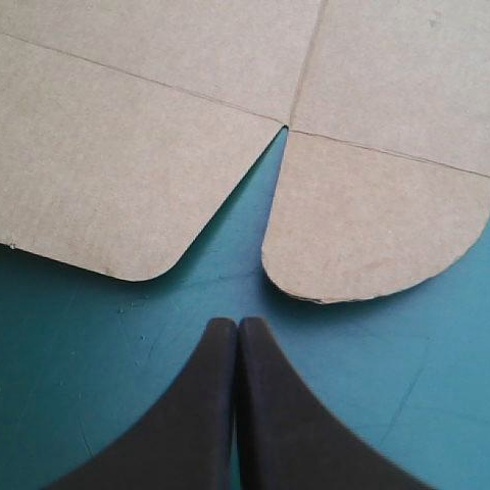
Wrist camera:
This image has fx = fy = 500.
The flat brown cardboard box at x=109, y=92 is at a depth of 10 inches.
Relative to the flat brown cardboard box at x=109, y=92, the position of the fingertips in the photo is lower.
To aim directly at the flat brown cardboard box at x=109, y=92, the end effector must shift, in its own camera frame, up.
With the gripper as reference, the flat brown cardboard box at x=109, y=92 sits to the left.
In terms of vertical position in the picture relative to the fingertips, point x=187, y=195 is further up.
